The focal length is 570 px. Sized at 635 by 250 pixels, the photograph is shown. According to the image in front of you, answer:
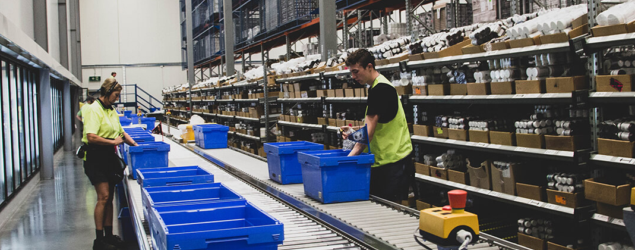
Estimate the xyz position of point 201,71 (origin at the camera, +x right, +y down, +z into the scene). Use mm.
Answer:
(-5322, -2431, 26088)

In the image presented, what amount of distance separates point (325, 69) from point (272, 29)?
4890mm

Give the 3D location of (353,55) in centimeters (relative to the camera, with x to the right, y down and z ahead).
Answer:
(24, -46, 380)

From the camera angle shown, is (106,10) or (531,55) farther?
(106,10)

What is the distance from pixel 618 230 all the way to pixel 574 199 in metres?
0.43

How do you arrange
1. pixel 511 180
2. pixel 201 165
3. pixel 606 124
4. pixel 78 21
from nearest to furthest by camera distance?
1. pixel 606 124
2. pixel 511 180
3. pixel 201 165
4. pixel 78 21

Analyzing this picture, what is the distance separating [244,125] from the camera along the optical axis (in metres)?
13.3

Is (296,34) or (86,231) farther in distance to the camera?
(296,34)

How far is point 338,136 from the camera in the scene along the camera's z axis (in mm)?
8626

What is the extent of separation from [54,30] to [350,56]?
13622mm

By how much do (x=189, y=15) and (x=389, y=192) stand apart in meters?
19.3

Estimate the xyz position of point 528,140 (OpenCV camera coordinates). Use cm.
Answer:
(173, 13, 460)

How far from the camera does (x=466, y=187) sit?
541cm

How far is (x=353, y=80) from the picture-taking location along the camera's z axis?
7688 mm

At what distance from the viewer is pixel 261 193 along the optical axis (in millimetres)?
4268

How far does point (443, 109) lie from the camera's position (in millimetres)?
6542

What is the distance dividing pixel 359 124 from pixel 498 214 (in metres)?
2.09

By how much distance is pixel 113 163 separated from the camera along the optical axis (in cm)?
510

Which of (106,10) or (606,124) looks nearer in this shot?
(606,124)

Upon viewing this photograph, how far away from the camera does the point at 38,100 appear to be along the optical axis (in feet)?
37.8

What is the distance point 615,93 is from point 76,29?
22.4m

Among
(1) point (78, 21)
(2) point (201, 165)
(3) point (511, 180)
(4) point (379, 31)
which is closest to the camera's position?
(3) point (511, 180)

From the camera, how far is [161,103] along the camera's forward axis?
99.2ft
